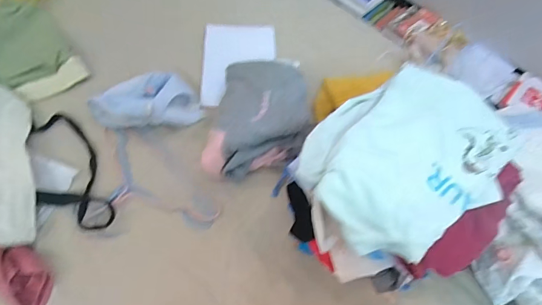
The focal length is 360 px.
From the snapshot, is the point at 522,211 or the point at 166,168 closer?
the point at 522,211

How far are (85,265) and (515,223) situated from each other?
0.61m

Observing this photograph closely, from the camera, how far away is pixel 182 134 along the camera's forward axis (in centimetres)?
64.4

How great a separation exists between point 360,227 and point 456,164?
0.13 m

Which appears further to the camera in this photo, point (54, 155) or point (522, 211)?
point (54, 155)

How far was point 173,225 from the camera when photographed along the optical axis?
0.59 metres

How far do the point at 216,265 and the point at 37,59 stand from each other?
23.01 inches

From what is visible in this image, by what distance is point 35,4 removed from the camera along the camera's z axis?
33.39 inches

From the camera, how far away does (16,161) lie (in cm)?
60.9

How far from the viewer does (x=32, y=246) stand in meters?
0.56

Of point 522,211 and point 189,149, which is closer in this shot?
point 522,211

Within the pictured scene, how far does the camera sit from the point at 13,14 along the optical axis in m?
0.81

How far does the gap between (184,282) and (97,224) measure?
16.9cm

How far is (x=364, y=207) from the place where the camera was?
35.2 centimetres

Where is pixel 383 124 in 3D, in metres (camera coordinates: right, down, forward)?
(0.120, -0.030, 0.389)

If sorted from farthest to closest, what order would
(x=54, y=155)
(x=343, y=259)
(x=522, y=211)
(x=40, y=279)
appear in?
(x=54, y=155), (x=40, y=279), (x=522, y=211), (x=343, y=259)

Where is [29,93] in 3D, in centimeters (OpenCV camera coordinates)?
(-46.7, -11.4, 70.2)

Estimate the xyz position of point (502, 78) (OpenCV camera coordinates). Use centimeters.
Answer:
(90.1, -28.9, 141.1)

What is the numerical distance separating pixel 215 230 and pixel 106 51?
463 millimetres

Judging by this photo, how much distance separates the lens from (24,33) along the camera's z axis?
789 millimetres

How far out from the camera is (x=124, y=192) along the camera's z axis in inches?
24.11

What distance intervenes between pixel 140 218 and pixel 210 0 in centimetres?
53.8

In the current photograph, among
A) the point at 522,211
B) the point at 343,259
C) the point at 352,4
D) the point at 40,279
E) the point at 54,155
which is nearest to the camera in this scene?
the point at 343,259
